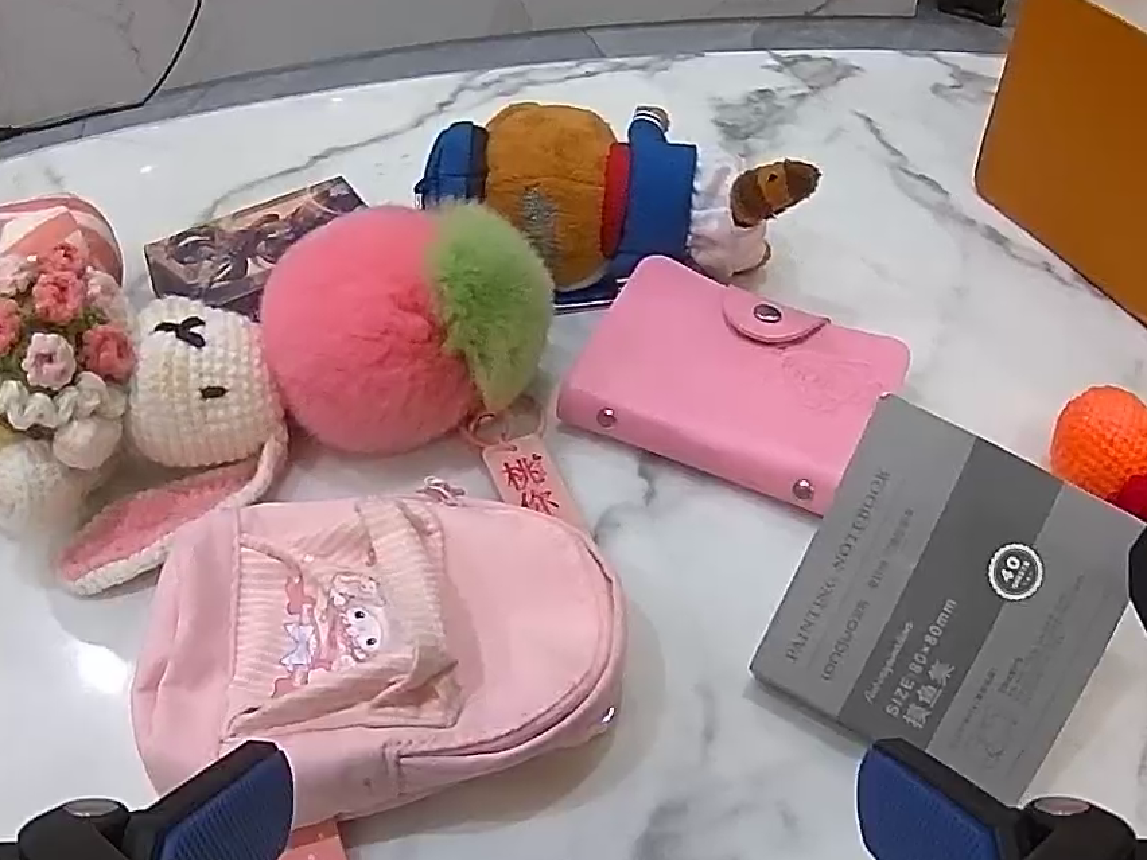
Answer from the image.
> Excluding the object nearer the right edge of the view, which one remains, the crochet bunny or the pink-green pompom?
The crochet bunny.
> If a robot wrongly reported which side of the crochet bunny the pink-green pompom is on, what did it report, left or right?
Left.
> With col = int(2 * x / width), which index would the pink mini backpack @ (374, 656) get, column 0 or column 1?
Column 0.
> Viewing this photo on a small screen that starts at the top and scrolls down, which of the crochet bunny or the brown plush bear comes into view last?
The crochet bunny.
